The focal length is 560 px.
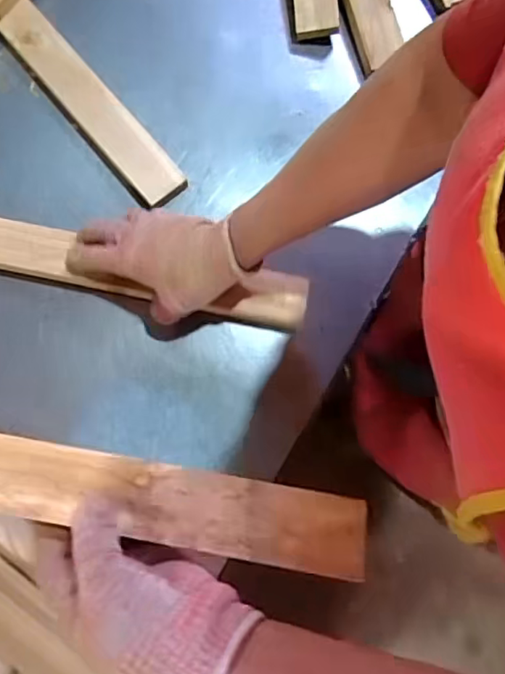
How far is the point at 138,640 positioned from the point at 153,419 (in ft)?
0.852

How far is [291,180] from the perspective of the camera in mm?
410

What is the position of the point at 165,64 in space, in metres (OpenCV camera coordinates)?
(-0.106, -0.331, 0.624)

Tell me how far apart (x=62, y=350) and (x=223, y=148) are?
0.286 m

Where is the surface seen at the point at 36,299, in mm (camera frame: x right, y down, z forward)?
(-230, -46, 573)

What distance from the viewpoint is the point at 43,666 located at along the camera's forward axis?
484mm

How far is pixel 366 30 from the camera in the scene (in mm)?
644

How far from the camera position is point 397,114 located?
375mm

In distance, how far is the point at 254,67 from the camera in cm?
63.6

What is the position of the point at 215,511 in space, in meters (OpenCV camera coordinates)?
(-0.027, 0.111, 0.391)

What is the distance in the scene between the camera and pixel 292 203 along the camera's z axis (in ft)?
1.379

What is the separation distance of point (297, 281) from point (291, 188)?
0.166 m

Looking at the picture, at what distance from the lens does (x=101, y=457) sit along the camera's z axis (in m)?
0.395

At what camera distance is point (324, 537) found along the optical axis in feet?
1.285

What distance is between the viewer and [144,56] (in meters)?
0.623
